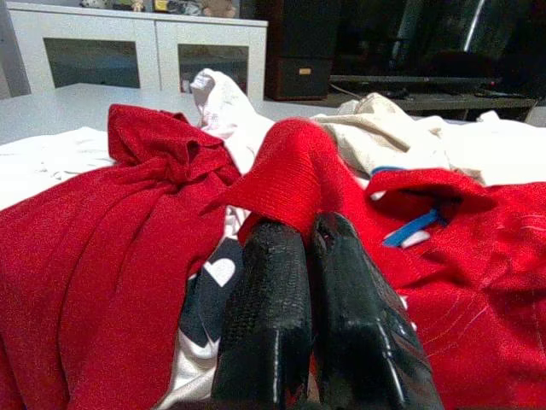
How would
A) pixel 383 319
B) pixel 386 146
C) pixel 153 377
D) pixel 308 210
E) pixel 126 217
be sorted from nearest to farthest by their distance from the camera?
pixel 383 319 → pixel 308 210 → pixel 153 377 → pixel 126 217 → pixel 386 146

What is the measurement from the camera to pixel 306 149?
99mm

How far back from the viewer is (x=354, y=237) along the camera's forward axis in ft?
0.254

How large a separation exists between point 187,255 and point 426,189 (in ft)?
0.562

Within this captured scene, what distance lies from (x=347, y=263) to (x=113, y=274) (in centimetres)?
21.3

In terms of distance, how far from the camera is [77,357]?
209 millimetres

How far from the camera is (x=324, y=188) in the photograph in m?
0.097

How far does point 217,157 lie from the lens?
37.2cm

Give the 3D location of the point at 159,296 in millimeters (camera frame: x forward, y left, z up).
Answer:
(224, 80, -64)

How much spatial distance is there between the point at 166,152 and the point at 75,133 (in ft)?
1.067

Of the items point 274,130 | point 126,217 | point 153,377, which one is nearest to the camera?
point 274,130

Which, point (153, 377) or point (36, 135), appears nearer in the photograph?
point (153, 377)

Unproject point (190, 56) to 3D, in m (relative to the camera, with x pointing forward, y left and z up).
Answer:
(1.158, 0.309, 0.487)

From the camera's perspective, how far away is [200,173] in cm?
33.6

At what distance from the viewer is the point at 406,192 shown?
9.11 inches

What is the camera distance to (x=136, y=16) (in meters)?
1.049

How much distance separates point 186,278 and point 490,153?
462 mm

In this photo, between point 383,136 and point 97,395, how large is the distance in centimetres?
48.2

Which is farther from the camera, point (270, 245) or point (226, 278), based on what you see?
point (226, 278)

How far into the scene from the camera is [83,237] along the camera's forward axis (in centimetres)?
24.8

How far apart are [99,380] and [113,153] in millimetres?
283

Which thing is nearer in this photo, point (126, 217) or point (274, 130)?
point (274, 130)

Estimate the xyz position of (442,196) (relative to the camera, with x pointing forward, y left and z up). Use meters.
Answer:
(0.228, -0.107, 0.003)
